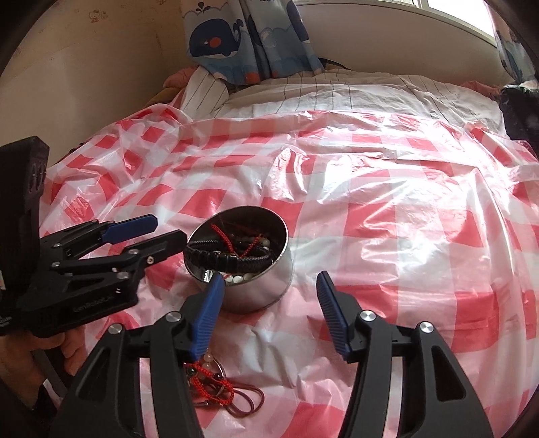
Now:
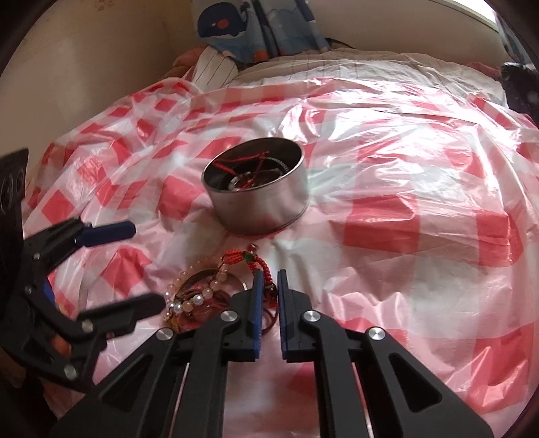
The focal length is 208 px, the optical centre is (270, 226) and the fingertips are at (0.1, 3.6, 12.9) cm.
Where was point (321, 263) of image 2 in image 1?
[297, 355]
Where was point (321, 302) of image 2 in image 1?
[295, 386]
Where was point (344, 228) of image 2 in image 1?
[321, 325]
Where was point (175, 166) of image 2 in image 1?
[158, 223]
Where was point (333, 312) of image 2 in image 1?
[304, 396]
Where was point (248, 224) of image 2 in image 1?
[231, 306]
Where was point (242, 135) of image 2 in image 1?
[227, 189]
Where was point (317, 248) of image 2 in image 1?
[294, 341]
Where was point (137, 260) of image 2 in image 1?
[129, 325]
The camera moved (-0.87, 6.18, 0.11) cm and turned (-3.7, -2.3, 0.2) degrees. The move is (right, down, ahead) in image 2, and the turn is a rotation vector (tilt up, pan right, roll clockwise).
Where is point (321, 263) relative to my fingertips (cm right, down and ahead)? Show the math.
In image 1: (297, 355)
Lens distortion: too large to triangulate
Depth by eye ≈ 13.8 cm
Right of the camera ≈ 3.5 cm
Down from the camera ≈ 2.6 cm
From the fingertips = (right, down, depth) - fingertips = (3.5, 2.6, 13.8) - (0.1, 3.6, 12.9) = (3.4, -1.0, 0.9) cm
If I closed now, would that point be between the fingertips? maybe
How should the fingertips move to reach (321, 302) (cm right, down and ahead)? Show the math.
In image 1: (295, 386)
Lens distortion: too large to triangulate
Depth by eye ≈ 12.2 cm
Right of the camera ≈ 3.2 cm
Down from the camera ≈ 4.8 cm
From the fingertips = (right, down, depth) - fingertips = (3.2, 4.8, 12.2) - (0.1, 3.6, 12.9) = (3.1, 1.2, -0.7) cm
If I closed now, would that point be between the fingertips? maybe
